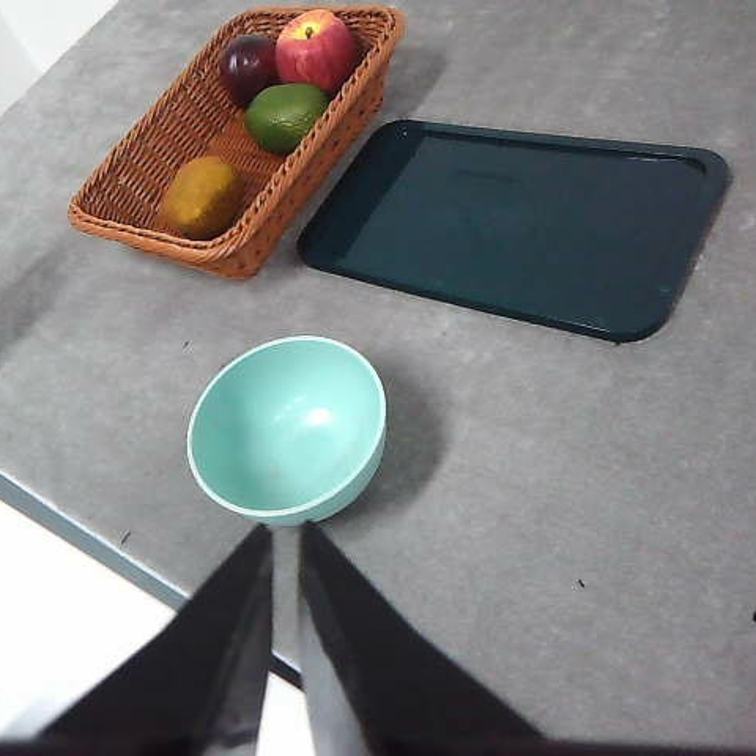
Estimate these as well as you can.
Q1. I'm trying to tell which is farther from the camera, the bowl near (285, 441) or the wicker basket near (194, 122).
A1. The wicker basket

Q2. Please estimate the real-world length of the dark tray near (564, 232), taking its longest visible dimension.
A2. 26.5 cm

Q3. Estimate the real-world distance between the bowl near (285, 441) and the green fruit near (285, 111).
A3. 28.1 cm

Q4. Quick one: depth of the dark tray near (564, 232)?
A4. 48.0 cm

